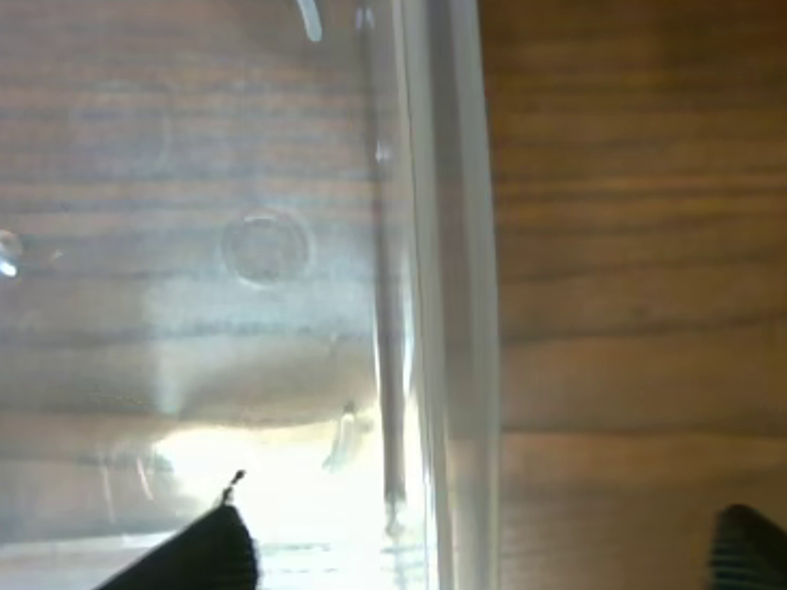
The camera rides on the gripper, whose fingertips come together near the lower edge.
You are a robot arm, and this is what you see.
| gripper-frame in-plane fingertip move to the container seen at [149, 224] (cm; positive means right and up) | [-7.7, 2.2] |
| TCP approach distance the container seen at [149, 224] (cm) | 8.2 |
